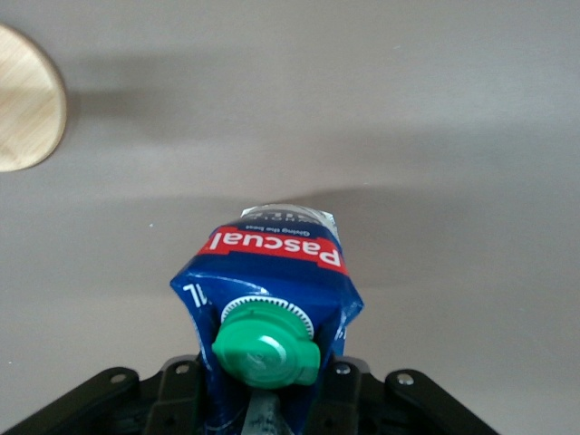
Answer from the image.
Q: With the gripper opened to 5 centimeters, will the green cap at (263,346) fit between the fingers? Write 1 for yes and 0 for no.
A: 1
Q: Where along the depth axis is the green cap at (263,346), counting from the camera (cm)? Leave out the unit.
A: 11.5
